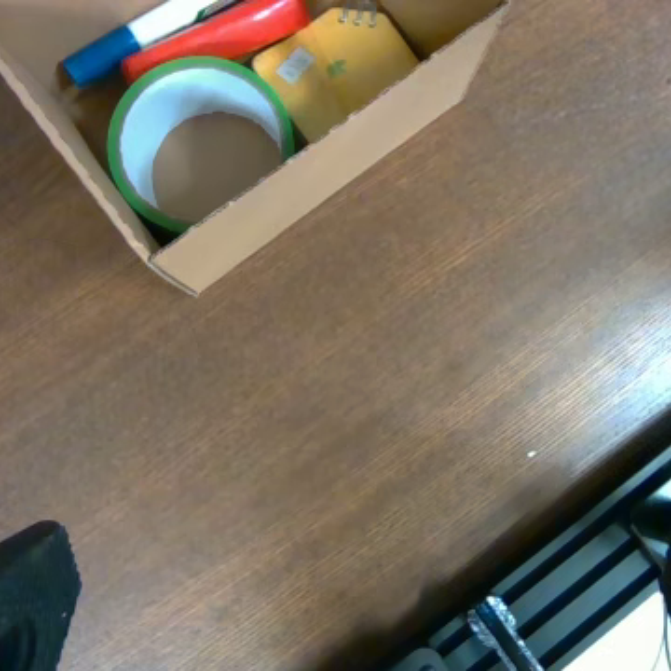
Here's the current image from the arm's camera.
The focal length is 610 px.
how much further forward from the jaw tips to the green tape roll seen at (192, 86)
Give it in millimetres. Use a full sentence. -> Along where the gripper points, the separation between its tips and the green tape roll seen at (192, 86) is 266 millimetres.
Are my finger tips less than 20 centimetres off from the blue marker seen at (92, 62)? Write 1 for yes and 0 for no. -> 0
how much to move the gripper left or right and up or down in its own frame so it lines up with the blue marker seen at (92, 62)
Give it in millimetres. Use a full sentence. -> To line the gripper up with the blue marker seen at (92, 62) in its own frame, it should move 146 millimetres to the left and 63 millimetres up.
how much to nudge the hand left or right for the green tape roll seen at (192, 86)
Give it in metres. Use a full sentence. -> I need to move sideways to line up with the green tape roll seen at (192, 86), and the move is 0.096 metres to the left.
